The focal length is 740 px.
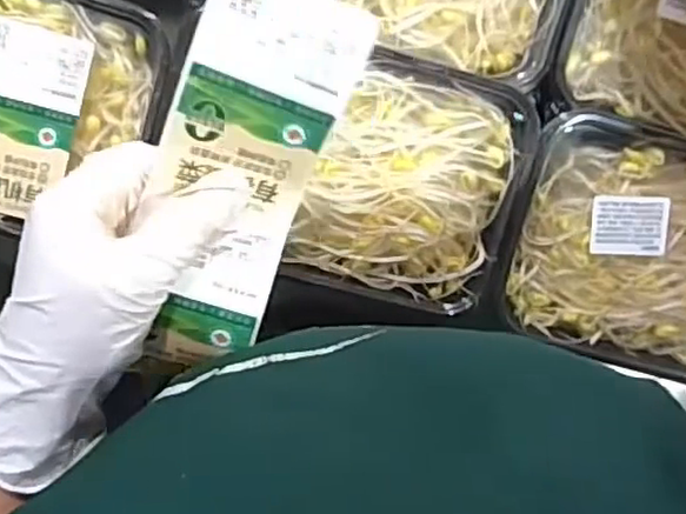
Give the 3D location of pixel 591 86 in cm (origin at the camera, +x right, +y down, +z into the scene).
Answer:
(12.9, -8.9, 38.7)

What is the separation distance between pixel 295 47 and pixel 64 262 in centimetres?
11.3

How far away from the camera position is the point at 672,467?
0.703 ft

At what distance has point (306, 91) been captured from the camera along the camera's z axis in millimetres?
267

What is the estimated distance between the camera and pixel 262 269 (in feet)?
0.988

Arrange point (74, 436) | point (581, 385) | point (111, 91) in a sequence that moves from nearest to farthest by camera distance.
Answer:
point (581, 385), point (74, 436), point (111, 91)

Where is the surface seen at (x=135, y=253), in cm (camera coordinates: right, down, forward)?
(-7.6, -0.1, 27.2)

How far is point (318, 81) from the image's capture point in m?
0.266

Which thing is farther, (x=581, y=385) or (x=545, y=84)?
(x=545, y=84)

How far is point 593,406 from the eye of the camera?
241 mm

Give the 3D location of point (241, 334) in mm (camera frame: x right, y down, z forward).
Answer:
(-41, 32, 302)

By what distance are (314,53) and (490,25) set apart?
0.146 m

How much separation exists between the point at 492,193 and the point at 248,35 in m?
0.171

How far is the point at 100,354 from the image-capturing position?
270 mm

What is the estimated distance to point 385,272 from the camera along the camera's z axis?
39.3 cm

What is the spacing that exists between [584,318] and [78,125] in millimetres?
276

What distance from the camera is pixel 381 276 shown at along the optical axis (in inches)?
15.43

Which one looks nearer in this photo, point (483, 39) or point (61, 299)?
point (61, 299)

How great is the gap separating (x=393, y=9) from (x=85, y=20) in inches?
5.94

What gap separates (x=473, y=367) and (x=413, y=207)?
0.420 ft

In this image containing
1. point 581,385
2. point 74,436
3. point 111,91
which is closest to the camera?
point 581,385

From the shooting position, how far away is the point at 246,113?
27.2 centimetres

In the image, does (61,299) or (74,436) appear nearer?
(61,299)
